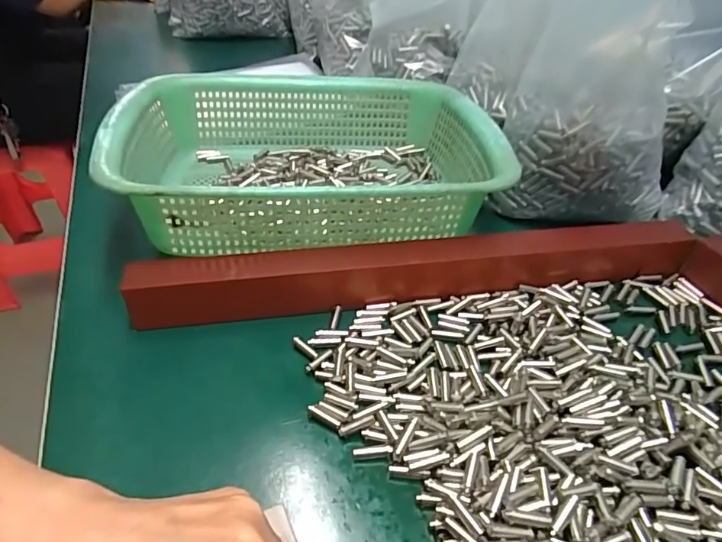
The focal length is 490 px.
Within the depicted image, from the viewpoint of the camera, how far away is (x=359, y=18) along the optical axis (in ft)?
2.092

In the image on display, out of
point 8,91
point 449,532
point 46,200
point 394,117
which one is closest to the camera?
point 449,532

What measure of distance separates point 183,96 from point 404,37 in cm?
23.8

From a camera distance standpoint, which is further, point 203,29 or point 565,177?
point 203,29

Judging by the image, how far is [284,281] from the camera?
32.0 centimetres

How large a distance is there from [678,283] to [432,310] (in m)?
0.190

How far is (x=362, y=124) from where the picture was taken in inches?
19.93

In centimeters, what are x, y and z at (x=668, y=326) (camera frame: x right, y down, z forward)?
(21.1, 3.8, 33.8)

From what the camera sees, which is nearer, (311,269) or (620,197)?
(311,269)

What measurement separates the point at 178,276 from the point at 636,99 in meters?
0.360

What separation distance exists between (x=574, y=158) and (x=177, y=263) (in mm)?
300

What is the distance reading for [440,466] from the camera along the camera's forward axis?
247 mm

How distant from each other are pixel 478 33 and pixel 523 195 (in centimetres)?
18.6

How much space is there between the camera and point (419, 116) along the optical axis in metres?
0.498

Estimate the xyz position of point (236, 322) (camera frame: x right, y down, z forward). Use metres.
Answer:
(-0.084, 0.035, 0.334)

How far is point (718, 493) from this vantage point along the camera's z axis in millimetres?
240

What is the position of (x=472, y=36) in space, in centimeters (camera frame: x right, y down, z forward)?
(11.2, -23.6, 49.4)

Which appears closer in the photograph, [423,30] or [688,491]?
[688,491]

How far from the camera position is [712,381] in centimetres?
30.3

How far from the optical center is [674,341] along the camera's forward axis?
0.329 meters

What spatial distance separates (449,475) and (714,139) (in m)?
0.353

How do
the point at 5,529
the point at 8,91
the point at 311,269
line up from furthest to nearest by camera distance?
the point at 8,91 → the point at 311,269 → the point at 5,529

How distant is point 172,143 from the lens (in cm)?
46.7
